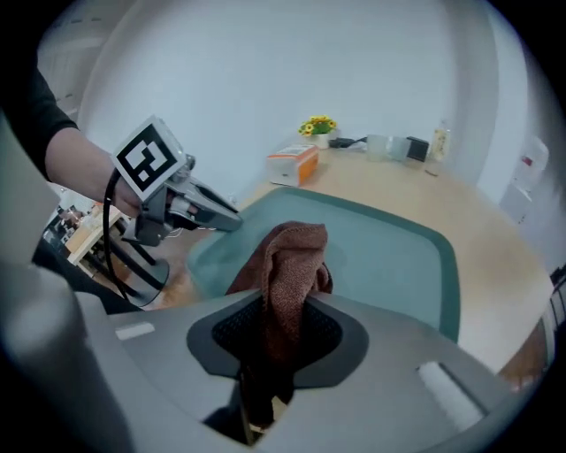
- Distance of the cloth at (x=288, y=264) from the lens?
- 9.8 centimeters.
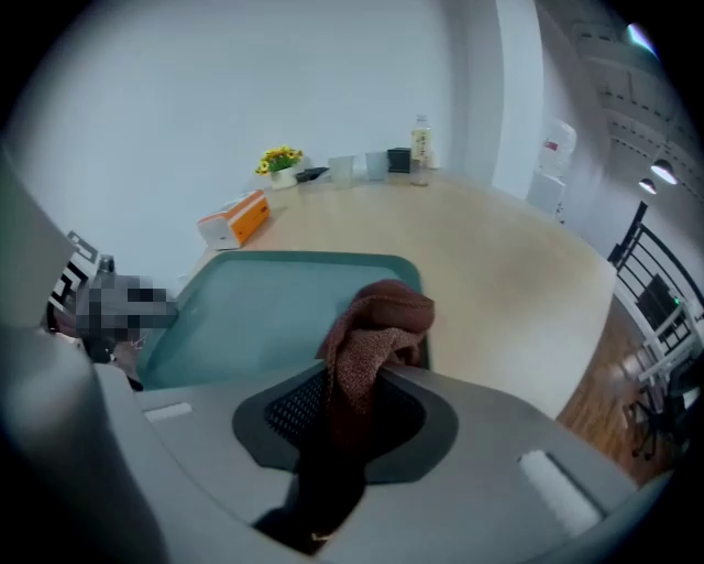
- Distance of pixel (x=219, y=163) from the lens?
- 58.5 centimeters.
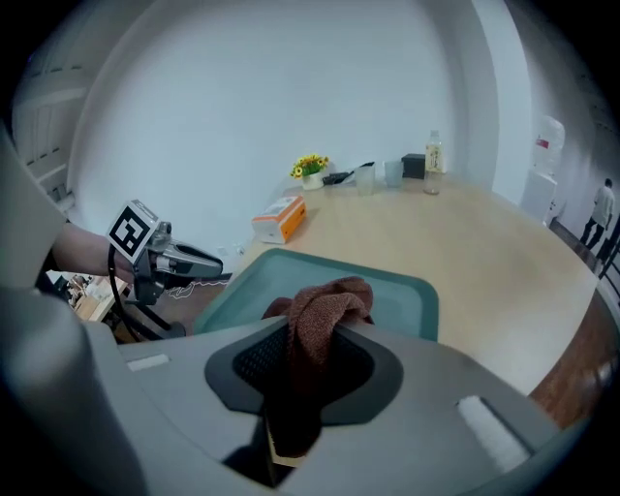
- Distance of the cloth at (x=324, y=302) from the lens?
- 8.8 centimeters.
